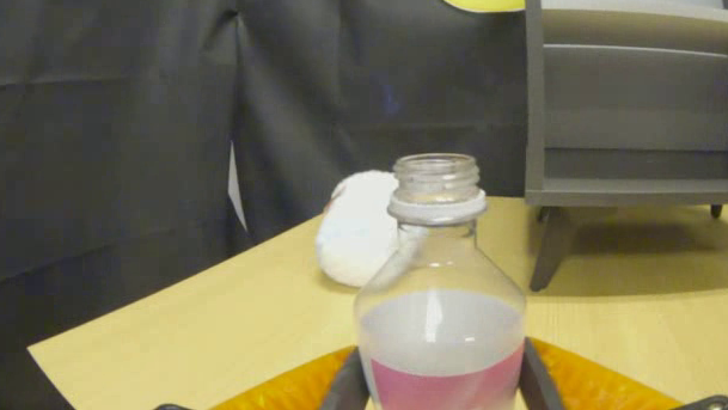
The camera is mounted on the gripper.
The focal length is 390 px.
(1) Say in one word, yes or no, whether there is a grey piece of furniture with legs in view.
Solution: Yes
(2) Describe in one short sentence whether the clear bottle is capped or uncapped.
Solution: The clear bottle is uncapped.
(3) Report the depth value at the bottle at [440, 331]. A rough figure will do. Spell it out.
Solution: eleven centimetres
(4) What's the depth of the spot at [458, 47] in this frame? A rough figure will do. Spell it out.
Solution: seventy-four centimetres
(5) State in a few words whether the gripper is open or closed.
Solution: Partly open, around the bottle
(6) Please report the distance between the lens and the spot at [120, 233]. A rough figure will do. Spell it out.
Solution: seventy-three centimetres
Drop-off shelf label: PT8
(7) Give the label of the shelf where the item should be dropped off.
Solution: PT8
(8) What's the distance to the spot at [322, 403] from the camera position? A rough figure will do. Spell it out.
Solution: eleven centimetres
